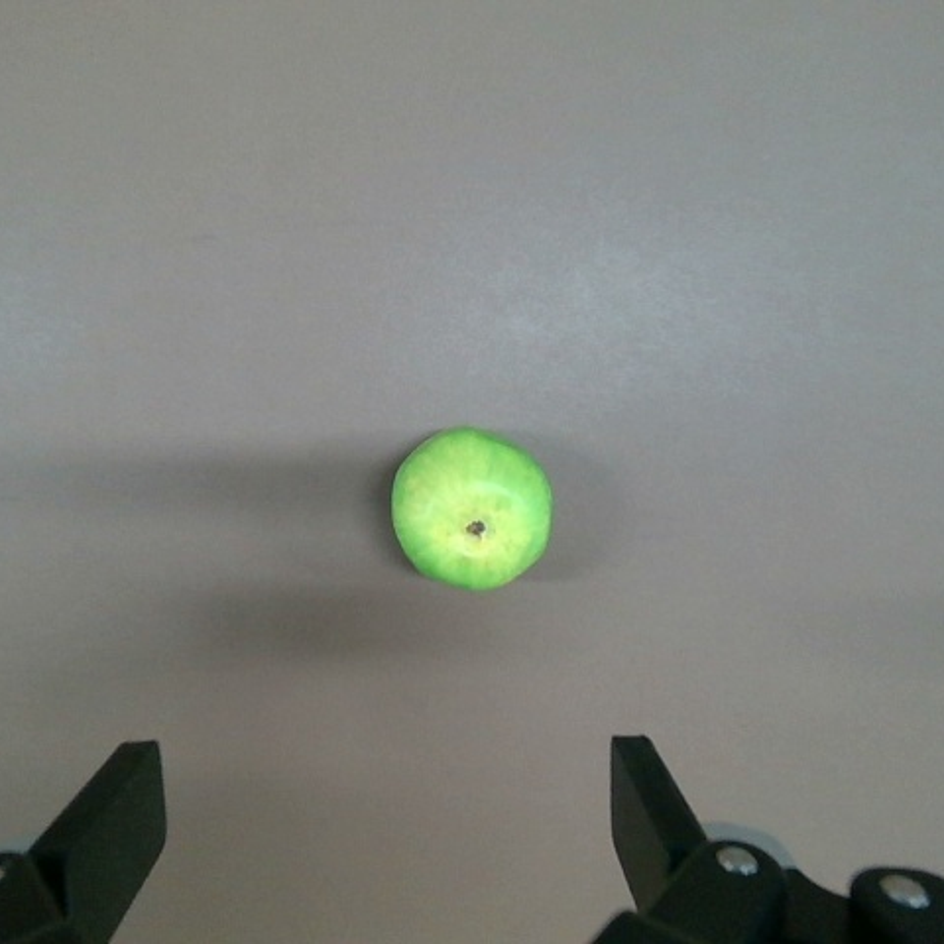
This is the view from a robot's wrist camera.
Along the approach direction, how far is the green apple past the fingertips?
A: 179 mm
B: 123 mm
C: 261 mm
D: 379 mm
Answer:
A
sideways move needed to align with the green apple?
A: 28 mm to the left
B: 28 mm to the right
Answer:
B
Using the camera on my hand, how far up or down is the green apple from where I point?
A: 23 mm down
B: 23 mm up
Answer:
B
